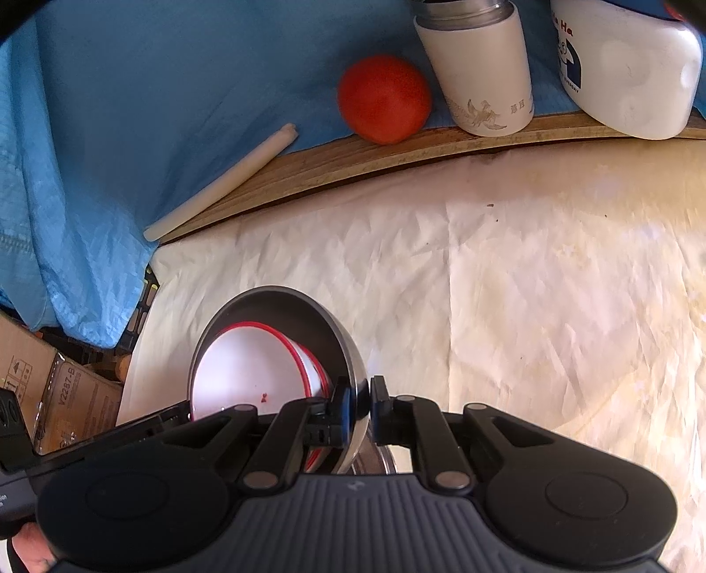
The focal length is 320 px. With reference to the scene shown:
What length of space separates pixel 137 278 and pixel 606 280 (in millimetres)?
501

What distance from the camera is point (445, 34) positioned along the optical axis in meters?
0.13

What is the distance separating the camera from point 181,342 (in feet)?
1.18

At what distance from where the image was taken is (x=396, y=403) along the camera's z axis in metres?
0.10

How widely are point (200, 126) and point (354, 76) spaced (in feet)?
0.59

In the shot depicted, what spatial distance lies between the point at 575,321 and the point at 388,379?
5.62 inches

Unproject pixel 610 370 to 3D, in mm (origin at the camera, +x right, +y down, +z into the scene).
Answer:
(168, 44, 163)

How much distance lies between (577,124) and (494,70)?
8.1 cm

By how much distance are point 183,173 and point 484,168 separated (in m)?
0.32

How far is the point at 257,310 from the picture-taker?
16.8cm

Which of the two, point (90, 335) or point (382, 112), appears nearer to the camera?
point (382, 112)

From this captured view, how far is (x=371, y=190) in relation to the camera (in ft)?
0.96

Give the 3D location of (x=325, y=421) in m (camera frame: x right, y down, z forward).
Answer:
(-0.009, 0.036, 0.096)

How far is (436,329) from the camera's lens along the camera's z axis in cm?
23.5

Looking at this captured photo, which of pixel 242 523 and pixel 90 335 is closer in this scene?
pixel 242 523

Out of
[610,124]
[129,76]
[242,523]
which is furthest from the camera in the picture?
[129,76]

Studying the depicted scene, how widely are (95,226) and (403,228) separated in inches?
14.05

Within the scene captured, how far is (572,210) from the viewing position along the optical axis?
0.695 ft

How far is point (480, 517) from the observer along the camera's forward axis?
0.04 meters

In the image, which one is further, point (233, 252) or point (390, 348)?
point (233, 252)

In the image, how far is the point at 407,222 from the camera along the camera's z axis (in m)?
0.28

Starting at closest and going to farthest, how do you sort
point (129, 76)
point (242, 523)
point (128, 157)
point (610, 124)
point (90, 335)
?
1. point (242, 523)
2. point (610, 124)
3. point (129, 76)
4. point (128, 157)
5. point (90, 335)

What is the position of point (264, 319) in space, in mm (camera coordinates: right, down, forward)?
(-48, 8, 166)
